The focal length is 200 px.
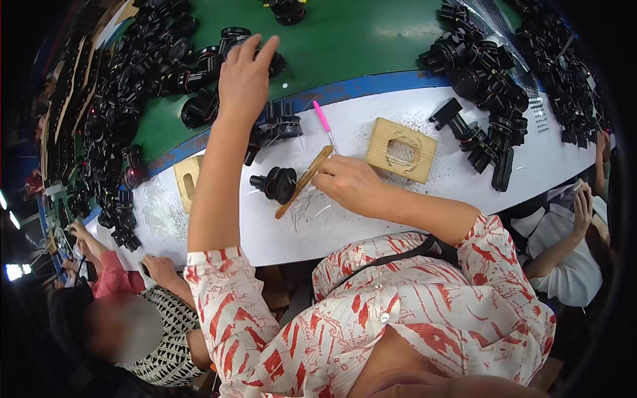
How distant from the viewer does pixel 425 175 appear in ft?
1.055

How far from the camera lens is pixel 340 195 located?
0.290m

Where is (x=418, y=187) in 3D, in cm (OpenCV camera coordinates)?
(21.0, -3.0, 36.6)

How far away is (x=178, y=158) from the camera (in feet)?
1.368

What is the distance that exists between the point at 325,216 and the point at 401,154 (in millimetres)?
194

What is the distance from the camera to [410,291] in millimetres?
177

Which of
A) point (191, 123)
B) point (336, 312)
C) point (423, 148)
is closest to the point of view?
point (336, 312)

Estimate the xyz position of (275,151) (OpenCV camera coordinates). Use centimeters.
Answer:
(-7.3, -10.2, 39.0)

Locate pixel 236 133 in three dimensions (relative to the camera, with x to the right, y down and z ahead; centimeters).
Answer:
(-10.0, -9.1, 24.5)

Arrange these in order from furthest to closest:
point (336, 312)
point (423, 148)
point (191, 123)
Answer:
1. point (191, 123)
2. point (423, 148)
3. point (336, 312)

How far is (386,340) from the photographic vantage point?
17.3 centimetres

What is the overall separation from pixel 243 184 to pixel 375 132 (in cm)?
27.8

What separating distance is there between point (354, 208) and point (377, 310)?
15.7 centimetres

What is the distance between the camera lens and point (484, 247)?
0.730ft

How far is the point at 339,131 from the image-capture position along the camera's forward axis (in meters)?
0.358

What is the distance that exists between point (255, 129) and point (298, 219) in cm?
20.1

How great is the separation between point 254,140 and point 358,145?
7.42 inches

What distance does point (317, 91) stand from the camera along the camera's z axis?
0.342m

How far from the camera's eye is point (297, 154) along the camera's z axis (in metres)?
0.385

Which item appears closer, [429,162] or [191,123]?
[429,162]

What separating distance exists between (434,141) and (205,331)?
452 mm

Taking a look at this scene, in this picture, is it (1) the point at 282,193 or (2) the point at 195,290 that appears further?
(1) the point at 282,193
